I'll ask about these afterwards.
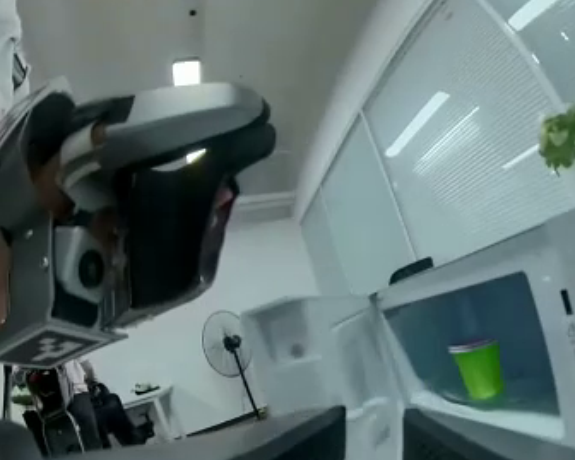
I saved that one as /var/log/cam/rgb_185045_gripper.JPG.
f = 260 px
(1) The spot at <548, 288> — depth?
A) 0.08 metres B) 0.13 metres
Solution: B
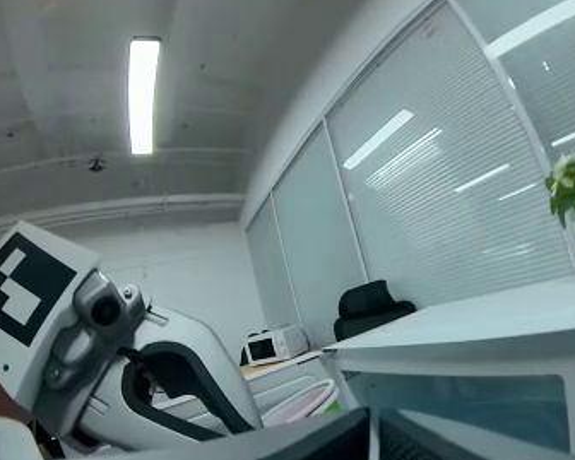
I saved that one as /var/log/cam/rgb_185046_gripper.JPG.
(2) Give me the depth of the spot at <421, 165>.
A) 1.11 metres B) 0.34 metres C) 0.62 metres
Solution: A
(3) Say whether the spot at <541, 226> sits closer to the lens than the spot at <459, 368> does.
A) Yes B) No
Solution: B
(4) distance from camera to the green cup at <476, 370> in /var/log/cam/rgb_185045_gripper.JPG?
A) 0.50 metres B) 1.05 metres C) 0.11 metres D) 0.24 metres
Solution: D
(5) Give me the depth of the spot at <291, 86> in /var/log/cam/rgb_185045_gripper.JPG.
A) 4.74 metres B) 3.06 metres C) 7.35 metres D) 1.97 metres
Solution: B
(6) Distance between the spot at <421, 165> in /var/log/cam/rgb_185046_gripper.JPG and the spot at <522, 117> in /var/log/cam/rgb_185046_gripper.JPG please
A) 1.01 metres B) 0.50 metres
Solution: B
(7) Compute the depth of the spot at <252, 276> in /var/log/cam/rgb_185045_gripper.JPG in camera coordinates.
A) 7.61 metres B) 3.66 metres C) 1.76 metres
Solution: B
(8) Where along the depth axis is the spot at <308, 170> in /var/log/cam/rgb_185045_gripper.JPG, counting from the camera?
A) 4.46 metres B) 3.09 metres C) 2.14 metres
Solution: B
